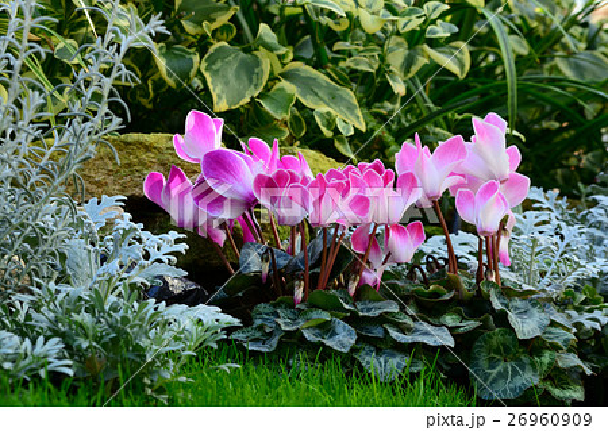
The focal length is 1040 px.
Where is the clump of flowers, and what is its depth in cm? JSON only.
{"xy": [343, 200], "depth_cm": 97.8}
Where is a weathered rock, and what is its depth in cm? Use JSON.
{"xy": [150, 212], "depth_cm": 128.7}
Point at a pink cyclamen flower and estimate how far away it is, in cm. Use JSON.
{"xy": [181, 203], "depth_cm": 101.2}
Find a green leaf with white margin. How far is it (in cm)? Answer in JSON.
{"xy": [323, 93], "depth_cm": 145.0}
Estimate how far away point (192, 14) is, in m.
1.441
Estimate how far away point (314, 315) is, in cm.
98.1
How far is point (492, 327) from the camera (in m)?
1.030
